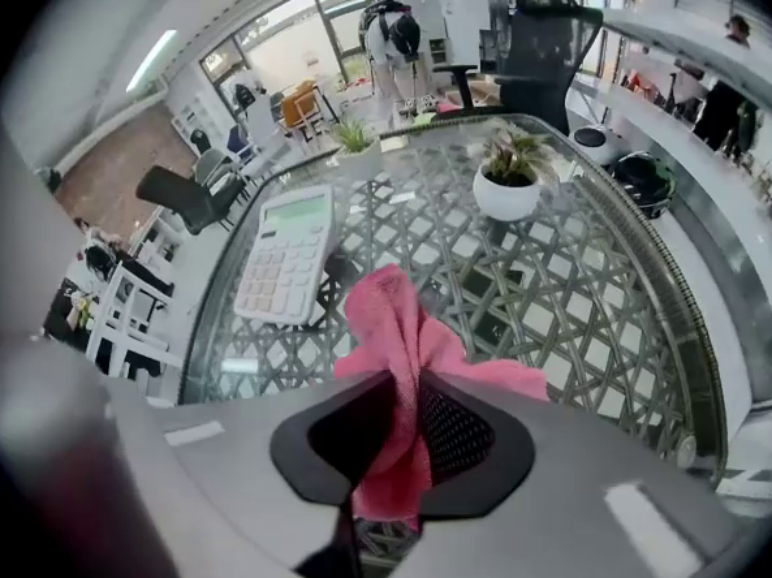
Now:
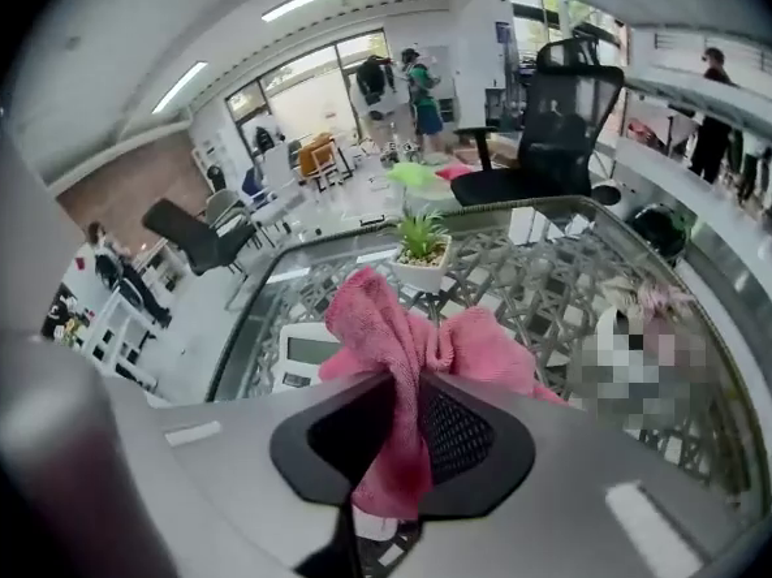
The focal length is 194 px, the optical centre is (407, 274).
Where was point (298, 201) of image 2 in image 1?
[284, 151]
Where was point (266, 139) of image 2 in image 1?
[246, 95]
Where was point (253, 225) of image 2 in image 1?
[242, 180]
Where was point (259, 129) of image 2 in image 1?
[238, 86]
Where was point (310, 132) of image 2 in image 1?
[292, 81]
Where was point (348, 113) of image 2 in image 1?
[331, 59]
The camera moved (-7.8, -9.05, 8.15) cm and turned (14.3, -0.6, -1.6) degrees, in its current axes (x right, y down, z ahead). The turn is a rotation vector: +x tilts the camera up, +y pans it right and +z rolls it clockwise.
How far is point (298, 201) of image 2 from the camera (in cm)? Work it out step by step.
Same point in image 1: (284, 151)
Lens distortion: too large to triangulate
Estimated depth ≈ 150.5 cm
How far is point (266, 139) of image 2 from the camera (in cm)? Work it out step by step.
Same point in image 1: (246, 95)
Lens distortion: too large to triangulate
Estimated depth ≈ 228.1 cm
